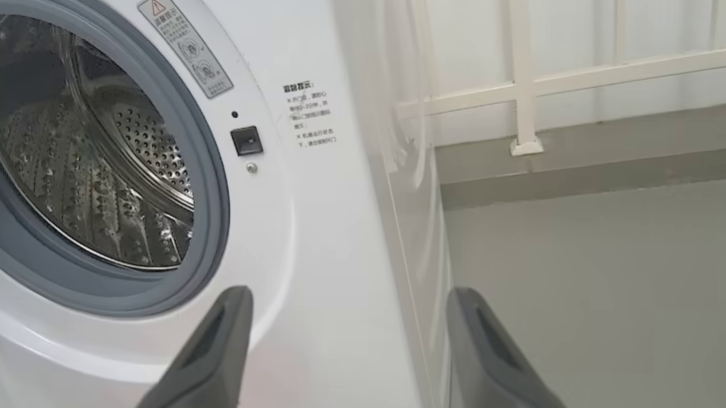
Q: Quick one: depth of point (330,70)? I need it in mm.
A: 331
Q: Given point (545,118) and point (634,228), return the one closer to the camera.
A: point (634,228)
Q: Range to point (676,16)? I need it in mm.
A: 1006
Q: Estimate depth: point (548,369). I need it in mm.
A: 698
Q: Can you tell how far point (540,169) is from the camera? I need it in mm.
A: 1098
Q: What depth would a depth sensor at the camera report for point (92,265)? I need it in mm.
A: 570
